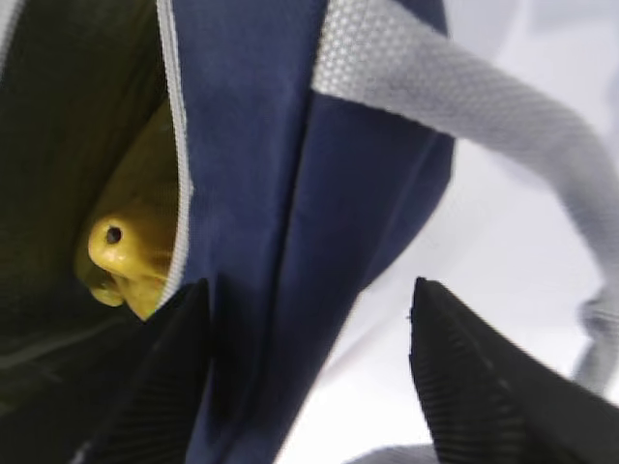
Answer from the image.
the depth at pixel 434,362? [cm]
10.1 centimeters

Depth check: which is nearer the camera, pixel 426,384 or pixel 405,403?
Pixel 426,384

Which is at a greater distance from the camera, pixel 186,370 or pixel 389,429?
Pixel 389,429

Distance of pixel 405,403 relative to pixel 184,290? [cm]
23.5 centimeters

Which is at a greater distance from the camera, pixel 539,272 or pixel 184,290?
Pixel 539,272

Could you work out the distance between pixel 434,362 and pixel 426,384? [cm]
1.0 centimeters

